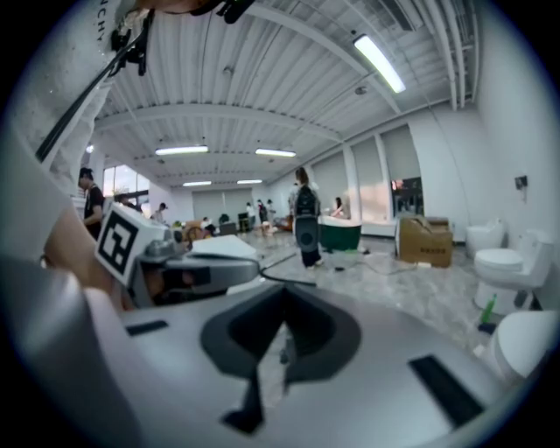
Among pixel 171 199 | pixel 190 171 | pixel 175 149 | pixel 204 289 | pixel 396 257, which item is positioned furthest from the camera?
pixel 171 199

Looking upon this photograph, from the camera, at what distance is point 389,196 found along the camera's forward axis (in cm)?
260.3

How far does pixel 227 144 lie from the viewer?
10.424 ft

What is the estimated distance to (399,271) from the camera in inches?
51.70

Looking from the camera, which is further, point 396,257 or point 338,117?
point 338,117

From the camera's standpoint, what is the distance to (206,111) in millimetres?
1621

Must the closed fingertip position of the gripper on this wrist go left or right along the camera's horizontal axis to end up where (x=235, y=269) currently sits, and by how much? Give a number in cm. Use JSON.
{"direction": "left", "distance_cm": 4.7}

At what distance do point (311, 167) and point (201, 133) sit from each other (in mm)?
3598

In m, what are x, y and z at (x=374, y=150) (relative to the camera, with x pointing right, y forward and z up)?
(2.286, 2.712, 1.785)

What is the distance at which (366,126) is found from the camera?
2453mm

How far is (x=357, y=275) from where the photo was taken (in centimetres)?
150.2

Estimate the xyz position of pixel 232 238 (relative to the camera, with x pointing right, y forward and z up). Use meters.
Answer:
(-0.874, 2.131, -0.306)

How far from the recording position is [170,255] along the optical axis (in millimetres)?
123

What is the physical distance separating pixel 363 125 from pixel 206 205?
276.22 inches

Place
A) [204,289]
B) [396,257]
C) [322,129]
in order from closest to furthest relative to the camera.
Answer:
1. [204,289]
2. [396,257]
3. [322,129]

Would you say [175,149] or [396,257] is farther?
[175,149]

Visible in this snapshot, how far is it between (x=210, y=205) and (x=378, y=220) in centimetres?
697.5

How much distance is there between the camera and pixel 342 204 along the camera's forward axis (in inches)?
149.85

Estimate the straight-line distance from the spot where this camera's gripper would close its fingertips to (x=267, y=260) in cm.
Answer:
254.5

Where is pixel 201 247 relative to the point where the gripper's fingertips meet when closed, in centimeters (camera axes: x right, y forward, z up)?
(-114.1, 153.8, -32.2)

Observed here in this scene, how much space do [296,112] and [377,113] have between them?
1893 mm

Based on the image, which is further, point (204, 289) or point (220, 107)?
point (220, 107)

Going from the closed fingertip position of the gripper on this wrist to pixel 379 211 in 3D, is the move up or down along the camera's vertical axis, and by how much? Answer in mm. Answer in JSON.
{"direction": "up", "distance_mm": 283}

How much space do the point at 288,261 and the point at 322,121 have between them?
3.201m

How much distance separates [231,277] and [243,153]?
448.6 centimetres

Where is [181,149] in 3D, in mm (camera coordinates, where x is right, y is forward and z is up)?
(-2268, 2268, 1582)

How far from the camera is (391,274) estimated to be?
1.320 meters
